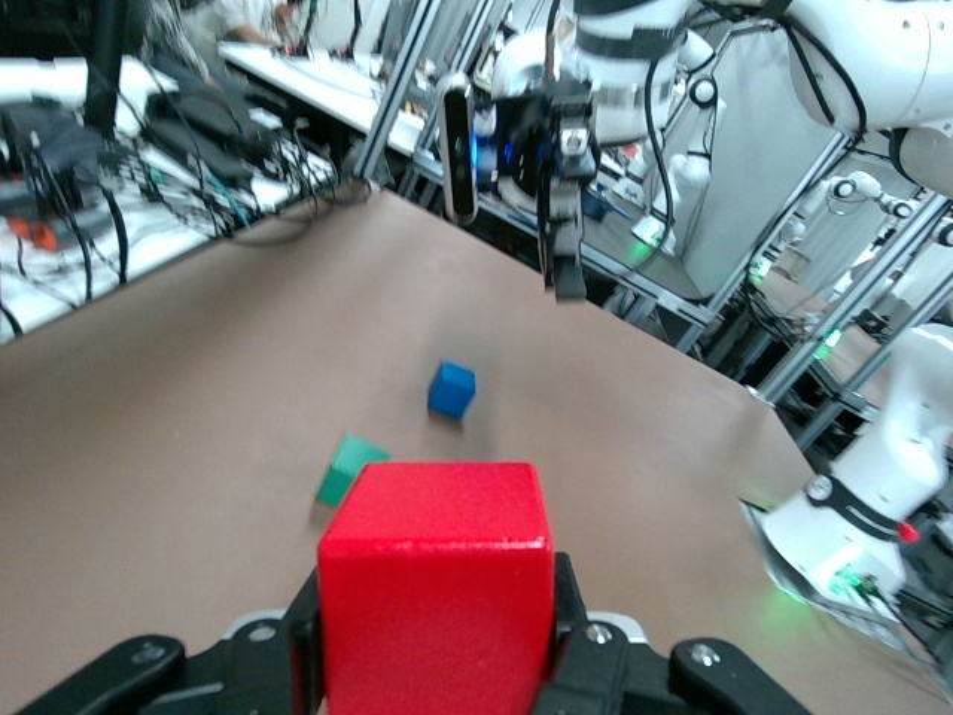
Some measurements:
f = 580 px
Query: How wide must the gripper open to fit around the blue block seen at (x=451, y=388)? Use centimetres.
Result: 6 centimetres, roughly.
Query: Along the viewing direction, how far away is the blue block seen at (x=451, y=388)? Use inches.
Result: That's 29 inches.
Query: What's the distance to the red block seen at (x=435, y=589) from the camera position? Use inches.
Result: About 5 inches.
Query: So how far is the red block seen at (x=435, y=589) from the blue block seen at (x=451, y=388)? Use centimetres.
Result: Around 62 centimetres.
